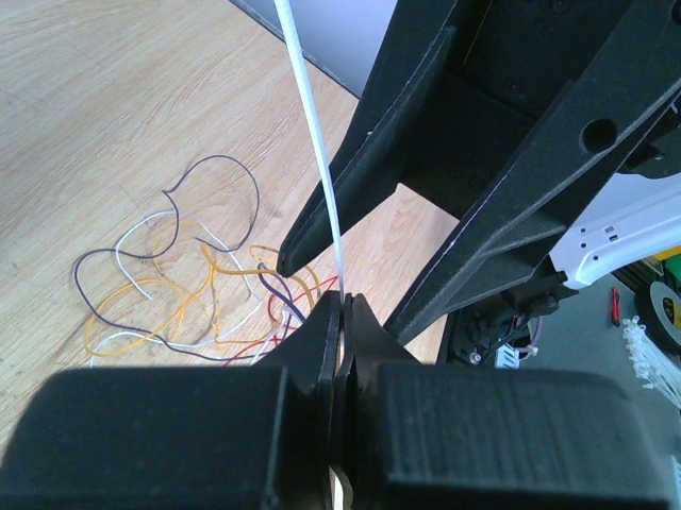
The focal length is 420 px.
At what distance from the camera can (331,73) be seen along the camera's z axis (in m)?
0.774

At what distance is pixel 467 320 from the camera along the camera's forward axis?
0.578m

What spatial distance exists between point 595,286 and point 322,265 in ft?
1.918

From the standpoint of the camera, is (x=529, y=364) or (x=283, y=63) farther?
(x=283, y=63)

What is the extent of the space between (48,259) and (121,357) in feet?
0.369

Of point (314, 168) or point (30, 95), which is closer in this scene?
point (30, 95)

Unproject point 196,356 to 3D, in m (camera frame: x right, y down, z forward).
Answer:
(-0.139, 0.096, 0.398)

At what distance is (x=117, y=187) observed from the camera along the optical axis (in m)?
0.436

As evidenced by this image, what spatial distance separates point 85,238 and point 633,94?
0.436 metres

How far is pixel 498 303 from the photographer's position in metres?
0.566

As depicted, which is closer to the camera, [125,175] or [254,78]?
[125,175]

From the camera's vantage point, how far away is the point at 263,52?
2.117ft

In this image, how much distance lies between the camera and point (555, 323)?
68.4cm

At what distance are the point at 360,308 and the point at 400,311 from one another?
12mm

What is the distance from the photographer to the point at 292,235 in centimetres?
13.3

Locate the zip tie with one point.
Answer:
[315,139]

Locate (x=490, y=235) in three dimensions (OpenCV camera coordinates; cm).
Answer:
(4.1, -0.6, 11.3)

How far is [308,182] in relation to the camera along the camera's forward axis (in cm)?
57.0
